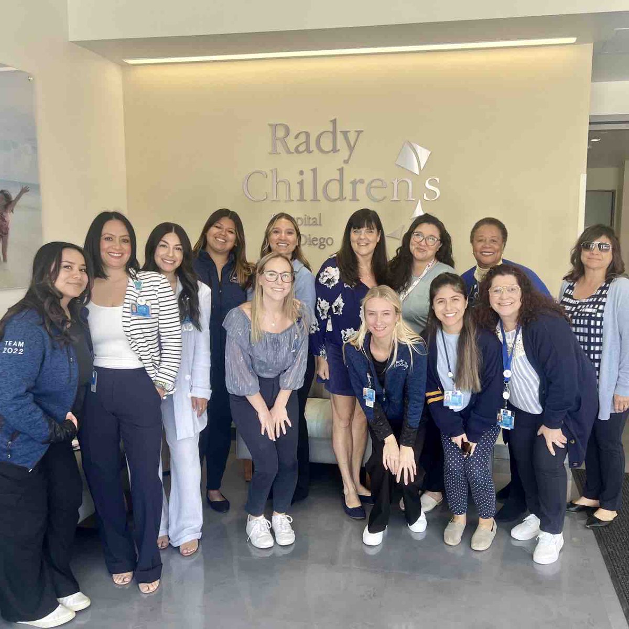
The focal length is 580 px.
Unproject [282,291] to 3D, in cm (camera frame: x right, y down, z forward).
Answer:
(-17, -12, 296)

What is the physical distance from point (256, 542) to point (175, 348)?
117cm

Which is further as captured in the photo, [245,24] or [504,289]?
[245,24]

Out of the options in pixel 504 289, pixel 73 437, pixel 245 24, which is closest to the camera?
pixel 73 437

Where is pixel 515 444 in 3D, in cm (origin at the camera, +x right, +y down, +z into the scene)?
(108, 69, 309)

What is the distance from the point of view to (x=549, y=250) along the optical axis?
493cm

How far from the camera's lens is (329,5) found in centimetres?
424

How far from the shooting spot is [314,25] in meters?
4.29

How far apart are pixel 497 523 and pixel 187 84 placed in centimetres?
446

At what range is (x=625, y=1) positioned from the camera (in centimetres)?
389

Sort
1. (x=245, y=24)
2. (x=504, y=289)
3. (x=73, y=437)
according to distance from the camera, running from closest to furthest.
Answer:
(x=73, y=437)
(x=504, y=289)
(x=245, y=24)

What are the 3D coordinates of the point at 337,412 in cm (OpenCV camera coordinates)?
(14, 57, 339)

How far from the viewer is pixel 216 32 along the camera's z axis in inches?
174

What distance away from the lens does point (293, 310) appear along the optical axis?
3.11 metres

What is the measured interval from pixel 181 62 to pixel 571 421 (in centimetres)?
445

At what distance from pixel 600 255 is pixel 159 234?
2368 millimetres

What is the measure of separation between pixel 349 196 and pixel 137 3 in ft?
7.42

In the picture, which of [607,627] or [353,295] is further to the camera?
[353,295]

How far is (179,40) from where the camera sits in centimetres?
457

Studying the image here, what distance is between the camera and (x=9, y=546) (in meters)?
2.26

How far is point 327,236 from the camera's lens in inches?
207

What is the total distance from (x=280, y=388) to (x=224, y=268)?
2.76 ft

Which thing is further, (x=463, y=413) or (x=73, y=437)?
(x=463, y=413)
